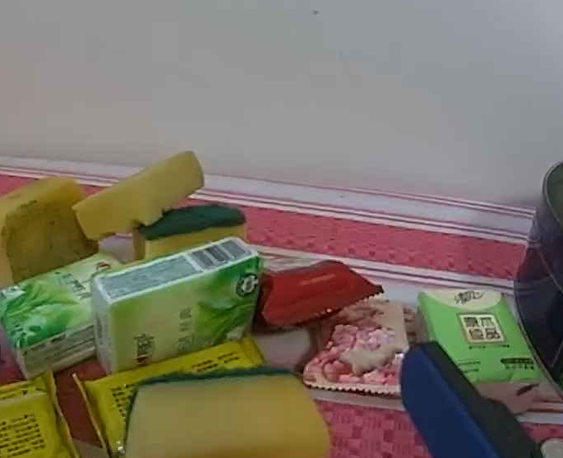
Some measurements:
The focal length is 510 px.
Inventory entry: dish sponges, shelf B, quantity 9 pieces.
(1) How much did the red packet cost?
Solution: I can't tell what the red packet cost from this photo.
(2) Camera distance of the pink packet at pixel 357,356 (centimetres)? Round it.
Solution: 23 centimetres.
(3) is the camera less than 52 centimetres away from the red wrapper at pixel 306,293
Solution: Yes.
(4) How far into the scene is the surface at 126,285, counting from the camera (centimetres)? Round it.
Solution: 20 centimetres.
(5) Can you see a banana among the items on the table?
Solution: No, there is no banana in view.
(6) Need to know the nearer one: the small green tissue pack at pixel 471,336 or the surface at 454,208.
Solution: The small green tissue pack at pixel 471,336.
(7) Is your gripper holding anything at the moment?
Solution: No, I don't see anything held in my gripper.
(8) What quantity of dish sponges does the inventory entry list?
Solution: The inventory entry lists 9 pieces.
